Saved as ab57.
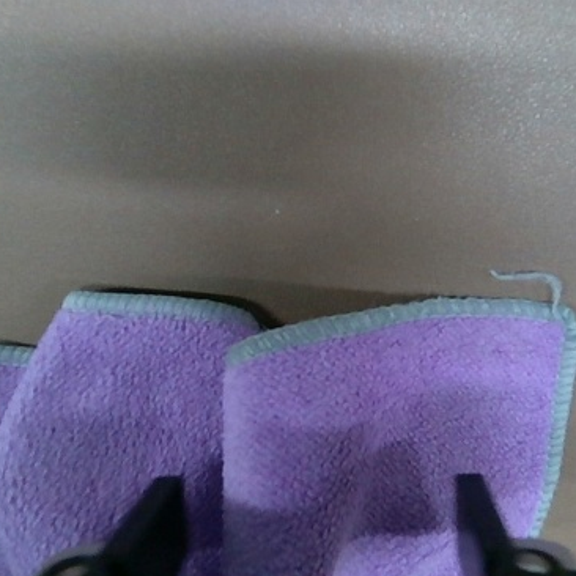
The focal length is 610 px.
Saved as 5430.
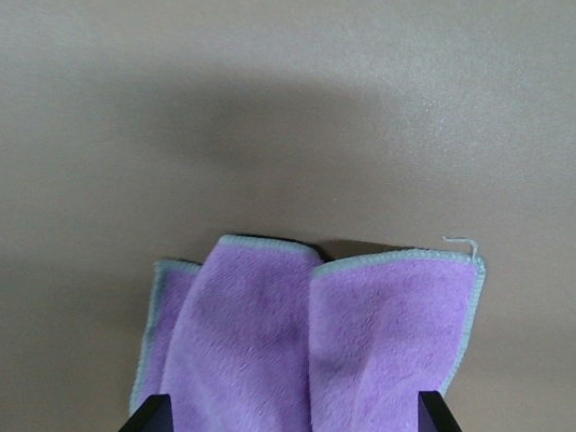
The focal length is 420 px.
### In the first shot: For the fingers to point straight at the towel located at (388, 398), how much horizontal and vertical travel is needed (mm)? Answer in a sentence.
Move the gripper 18 millimetres right and 29 millimetres up.

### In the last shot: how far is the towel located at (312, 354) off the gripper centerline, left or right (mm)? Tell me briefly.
About 5 millimetres right, I think.

